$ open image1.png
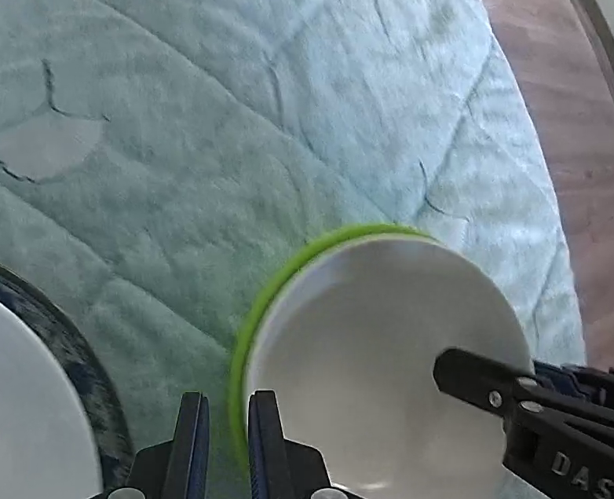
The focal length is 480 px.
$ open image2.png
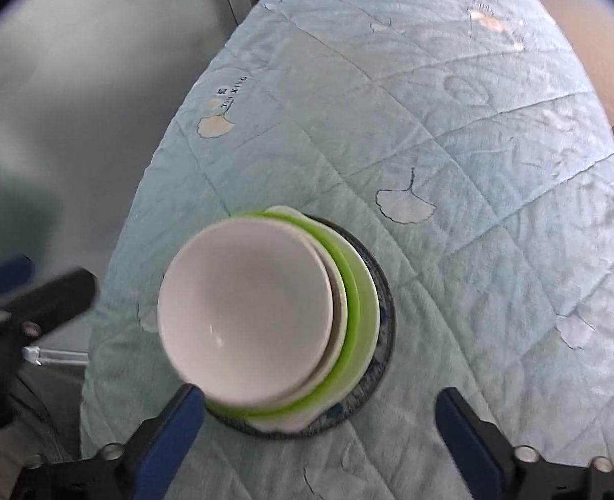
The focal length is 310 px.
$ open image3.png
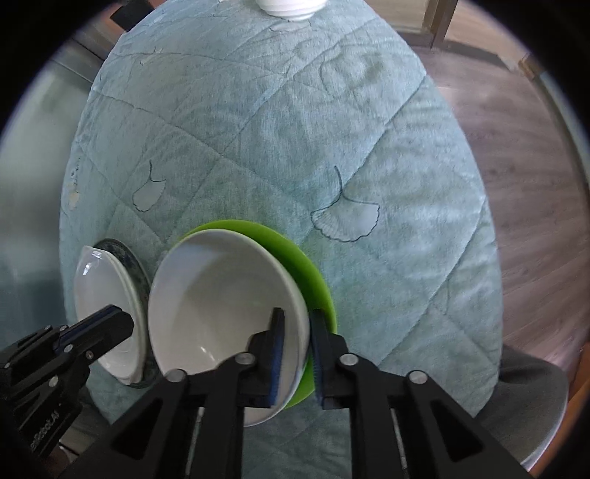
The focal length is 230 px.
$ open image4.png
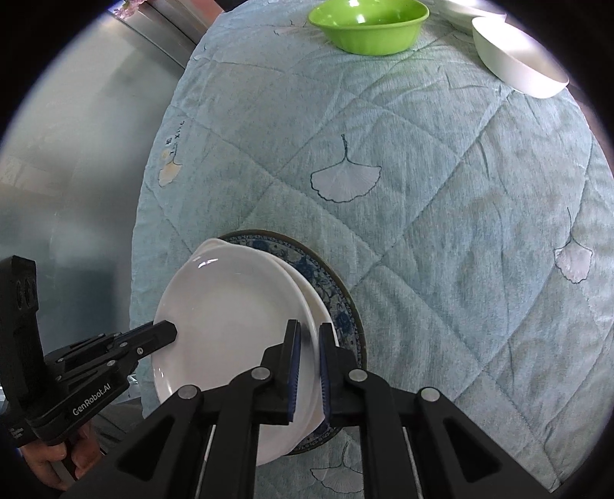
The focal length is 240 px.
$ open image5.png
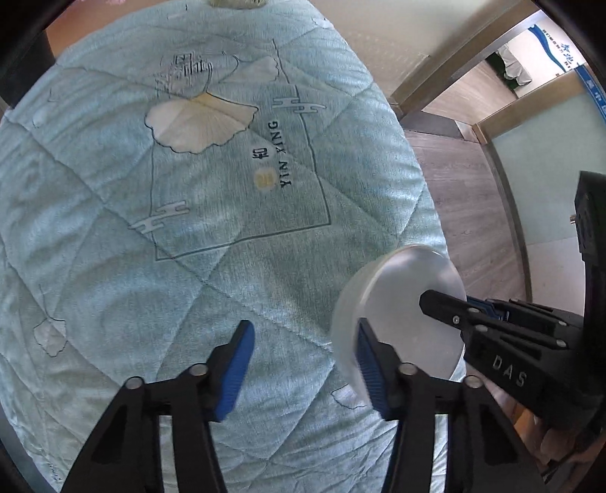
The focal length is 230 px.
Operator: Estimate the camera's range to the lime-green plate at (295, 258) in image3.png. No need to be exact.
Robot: 4 inches.
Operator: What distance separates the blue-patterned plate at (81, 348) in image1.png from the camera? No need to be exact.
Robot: 6 inches.
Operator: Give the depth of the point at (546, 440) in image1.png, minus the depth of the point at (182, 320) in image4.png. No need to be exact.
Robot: -2 inches.
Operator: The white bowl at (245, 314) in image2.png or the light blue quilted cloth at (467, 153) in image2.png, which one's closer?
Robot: The white bowl.
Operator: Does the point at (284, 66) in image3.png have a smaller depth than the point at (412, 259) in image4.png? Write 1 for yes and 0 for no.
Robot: 0
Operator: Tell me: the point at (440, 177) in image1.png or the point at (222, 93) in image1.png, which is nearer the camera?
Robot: The point at (222, 93) in image1.png.
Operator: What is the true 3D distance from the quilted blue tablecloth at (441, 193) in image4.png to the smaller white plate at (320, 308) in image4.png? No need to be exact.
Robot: 4 inches.
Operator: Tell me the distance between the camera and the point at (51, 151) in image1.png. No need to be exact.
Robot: 7 inches.
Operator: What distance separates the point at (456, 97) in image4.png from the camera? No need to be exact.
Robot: 5 inches.
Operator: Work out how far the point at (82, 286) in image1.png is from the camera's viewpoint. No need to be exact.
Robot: 7 inches.
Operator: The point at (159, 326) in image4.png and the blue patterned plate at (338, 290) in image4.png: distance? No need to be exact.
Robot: 5 inches.
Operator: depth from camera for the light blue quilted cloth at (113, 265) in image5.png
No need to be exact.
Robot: 4 inches.
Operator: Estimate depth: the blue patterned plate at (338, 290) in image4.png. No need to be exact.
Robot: 6 inches.
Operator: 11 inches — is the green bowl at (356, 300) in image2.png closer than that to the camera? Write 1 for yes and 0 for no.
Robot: 1
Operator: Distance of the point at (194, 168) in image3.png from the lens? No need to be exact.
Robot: 7 inches.
